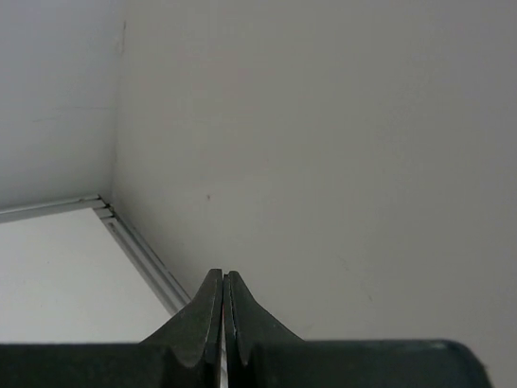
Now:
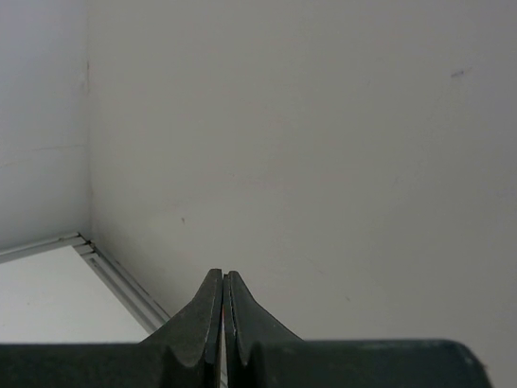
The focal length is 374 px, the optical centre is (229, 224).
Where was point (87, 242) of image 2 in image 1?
[107, 206]
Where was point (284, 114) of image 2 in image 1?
[330, 102]
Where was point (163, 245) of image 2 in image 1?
[184, 219]
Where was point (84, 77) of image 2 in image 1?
[119, 36]
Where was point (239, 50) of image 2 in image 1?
[289, 28]
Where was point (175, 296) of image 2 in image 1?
[190, 271]
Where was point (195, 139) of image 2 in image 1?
[230, 116]
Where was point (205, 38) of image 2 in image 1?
[253, 10]
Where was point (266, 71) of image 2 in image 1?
[316, 54]
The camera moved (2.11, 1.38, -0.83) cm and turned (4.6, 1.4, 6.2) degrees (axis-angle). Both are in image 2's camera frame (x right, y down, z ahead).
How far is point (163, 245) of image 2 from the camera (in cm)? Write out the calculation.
Match in image 1: (184, 219)
Lens distortion: small
Without the rotation = (184, 219) rotated by (-4.6, -1.4, -6.2) degrees = (176, 254)
Parallax in x = 176 − 163 = 13 px
Pixels from centre = 176 − 229 = -53 px
Depth = (focal length × move right − pixels from centre × move ahead) ÷ parallax = (374 × 2.11 − (-53) × (-0.83)) ÷ 13 = (789.14 − 43.99) ÷ 13 = 745.15 ÷ 13 = 57.3 cm
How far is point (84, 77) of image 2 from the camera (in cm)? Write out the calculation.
Match in image 1: (119, 36)
Lens distortion: small
Without the rotation = (119, 36) rotated by (-4.6, -1.4, -6.2) degrees = (95, 84)
Parallax in x = 95 − 84 = 11 px
Pixels from centre = 95 − 229 = -134 px
Depth = (focal length × move right − pixels from centre × move ahead) ÷ parallax = (374 × 2.11 − (-134) × (-0.83)) ÷ 11 = (789.14 − 111.22) ÷ 11 = 677.92 ÷ 11 = 61.6 cm
